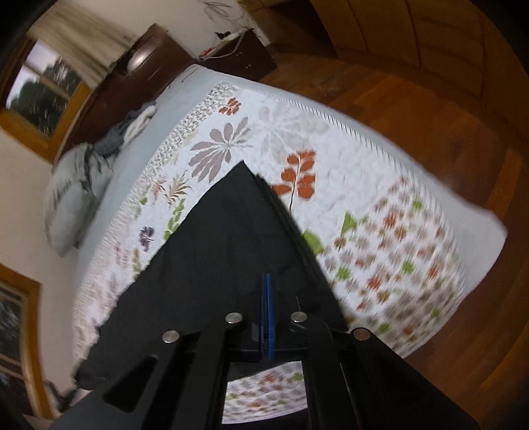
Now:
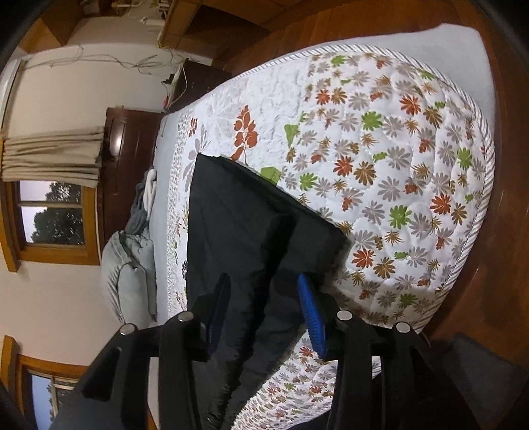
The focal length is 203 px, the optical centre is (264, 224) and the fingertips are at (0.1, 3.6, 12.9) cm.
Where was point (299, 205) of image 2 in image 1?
[327, 286]
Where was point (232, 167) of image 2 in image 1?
[276, 205]
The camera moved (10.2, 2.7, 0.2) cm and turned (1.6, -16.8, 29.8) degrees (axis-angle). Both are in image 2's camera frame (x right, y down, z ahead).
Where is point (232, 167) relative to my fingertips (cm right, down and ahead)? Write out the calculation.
Same point in image 1: (276, 205)
Lens distortion: small
Without the rotation = (276, 205) rotated by (-1.6, 16.8, -29.8) degrees = (325, 190)
Shift in x = 325 - 232 = 93 px
Pixels from centre = 325 - 264 = 61 px
Depth = (focal length * move right - pixels from centre * move ahead) / shift = (203 * 10.2 - 61 * 0.2) / 93 = (2070.6 - 12.2) / 93 = 2058.4 / 93 = 22.1 cm
Right of the camera: about -3.6 cm
Down from the camera: about -6.5 cm
Offset = (right, down, depth) - fingertips = (-3.6, -6.5, 22.1) - (0.1, 3.6, 12.9) = (-3.7, -10.1, 9.2) cm
Between the fingers? no
